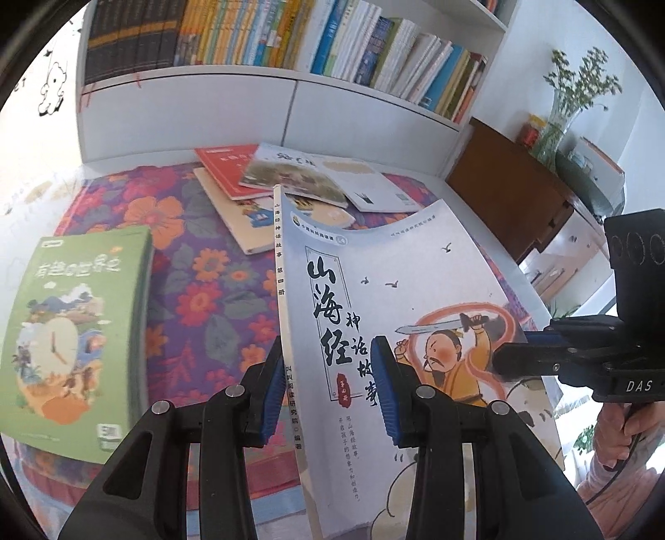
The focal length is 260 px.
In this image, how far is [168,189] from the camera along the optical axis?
31.4cm

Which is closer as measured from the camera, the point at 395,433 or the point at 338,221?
the point at 395,433

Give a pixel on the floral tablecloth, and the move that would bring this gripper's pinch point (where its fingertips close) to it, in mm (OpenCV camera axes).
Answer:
(200,291), offset (-128, -20, 100)

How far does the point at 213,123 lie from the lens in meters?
0.424

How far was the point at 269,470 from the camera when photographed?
0.145 metres

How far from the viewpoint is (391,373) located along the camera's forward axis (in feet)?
0.293

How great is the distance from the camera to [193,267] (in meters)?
0.245

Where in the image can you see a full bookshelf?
(291, 42)

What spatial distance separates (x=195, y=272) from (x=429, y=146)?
68.2 centimetres

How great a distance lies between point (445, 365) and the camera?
0.141 m

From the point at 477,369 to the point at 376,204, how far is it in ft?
1.104

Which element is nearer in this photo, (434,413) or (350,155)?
(434,413)

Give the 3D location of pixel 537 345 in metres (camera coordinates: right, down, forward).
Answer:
(0.116, 0.038, 0.104)

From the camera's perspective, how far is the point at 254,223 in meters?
0.305

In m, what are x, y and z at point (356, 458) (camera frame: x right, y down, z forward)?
(0.013, 0.088, 0.101)

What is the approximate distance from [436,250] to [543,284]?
33.51 inches

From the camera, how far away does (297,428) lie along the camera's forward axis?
9.7 cm

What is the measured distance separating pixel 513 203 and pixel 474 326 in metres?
0.561

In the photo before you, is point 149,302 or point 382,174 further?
point 382,174
